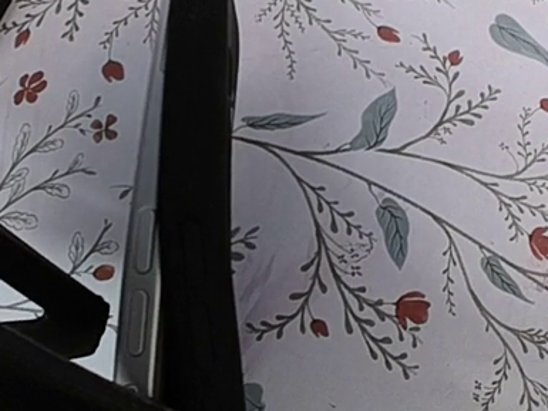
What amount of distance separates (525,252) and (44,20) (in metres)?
0.221

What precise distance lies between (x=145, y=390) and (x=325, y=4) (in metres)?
0.164

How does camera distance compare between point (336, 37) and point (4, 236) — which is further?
point (336, 37)

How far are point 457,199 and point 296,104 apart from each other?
0.066m

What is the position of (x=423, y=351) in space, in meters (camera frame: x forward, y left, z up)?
(0.145, -0.048, -0.046)

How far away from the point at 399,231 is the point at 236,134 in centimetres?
6.5

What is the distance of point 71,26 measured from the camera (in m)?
0.193

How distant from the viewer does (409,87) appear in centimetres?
17.3

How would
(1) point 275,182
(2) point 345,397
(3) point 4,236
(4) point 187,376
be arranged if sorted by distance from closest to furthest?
(4) point 187,376 → (3) point 4,236 → (2) point 345,397 → (1) point 275,182

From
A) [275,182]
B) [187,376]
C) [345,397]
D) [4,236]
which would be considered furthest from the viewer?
[275,182]

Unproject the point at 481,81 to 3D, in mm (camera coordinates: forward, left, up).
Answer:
(172, -80, 47)

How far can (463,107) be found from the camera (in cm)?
16.9

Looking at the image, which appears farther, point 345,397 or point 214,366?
point 345,397

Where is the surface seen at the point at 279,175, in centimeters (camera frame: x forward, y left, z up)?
(16.6, -0.2, 1.0)

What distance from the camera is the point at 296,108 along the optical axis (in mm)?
173

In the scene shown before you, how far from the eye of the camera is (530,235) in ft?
0.504

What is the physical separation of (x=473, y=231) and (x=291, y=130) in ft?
0.237

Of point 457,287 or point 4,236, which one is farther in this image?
point 457,287

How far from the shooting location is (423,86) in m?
0.173

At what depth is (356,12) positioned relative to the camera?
18.4 centimetres

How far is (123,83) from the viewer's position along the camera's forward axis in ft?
0.595

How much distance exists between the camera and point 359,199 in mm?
161

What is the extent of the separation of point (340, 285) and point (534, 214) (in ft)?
0.244
